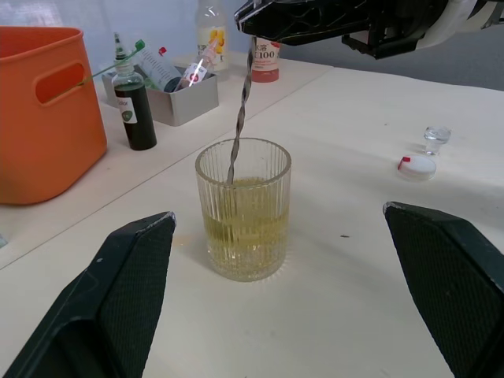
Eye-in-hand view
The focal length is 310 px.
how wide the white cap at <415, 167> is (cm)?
Roughly 4.2 centimetres.
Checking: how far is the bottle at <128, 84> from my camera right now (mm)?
Estimated at 385 millimetres.
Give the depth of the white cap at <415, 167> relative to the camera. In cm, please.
Roughly 35.8 centimetres.
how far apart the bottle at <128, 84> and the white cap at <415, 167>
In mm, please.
They're about 360 millimetres apart.
